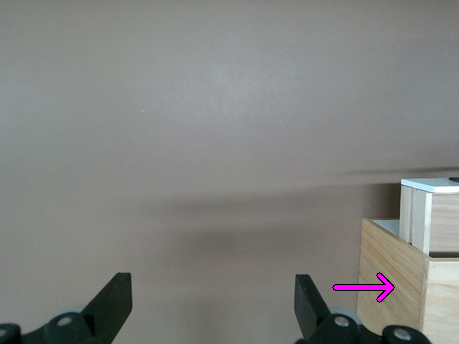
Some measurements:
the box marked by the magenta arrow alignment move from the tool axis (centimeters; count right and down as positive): [28.3, 15.6]
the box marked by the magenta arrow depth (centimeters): 47.2
